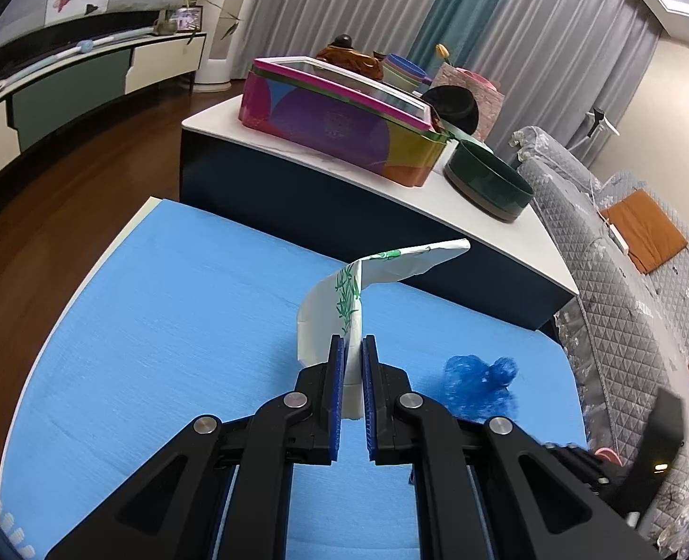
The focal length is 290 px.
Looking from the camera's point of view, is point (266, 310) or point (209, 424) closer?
point (209, 424)

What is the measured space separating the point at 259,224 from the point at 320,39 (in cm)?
192.8

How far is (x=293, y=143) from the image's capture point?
30.0 centimetres

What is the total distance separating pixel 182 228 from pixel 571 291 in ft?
1.742

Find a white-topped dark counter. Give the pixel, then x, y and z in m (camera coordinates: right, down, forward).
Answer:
(393, 204), at (0.052, -0.080, 0.299)

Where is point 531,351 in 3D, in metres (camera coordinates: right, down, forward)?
(0.283, 0.112, 0.368)

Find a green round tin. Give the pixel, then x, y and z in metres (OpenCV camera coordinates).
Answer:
[489, 183], at (0.195, -0.130, 0.343)

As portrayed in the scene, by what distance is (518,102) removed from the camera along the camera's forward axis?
1.527m

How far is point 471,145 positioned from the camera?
399 millimetres

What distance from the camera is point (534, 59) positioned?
1258mm

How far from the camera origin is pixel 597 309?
69.0 centimetres

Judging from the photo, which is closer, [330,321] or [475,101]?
[330,321]

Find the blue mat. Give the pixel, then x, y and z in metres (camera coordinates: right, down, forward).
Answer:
(165, 303), at (-0.166, 0.023, 0.233)

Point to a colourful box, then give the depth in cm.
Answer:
(340, 119), 27.4 cm

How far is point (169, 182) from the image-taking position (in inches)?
33.21

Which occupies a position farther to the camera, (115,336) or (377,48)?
(377,48)

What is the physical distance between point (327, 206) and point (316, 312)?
183mm

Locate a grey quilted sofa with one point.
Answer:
(638, 266)

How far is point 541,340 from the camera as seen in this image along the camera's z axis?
394 mm

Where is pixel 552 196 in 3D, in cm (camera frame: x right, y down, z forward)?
(97.0, -38.6, 106.6)

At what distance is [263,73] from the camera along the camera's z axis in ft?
0.812

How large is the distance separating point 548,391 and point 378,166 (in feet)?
1.282
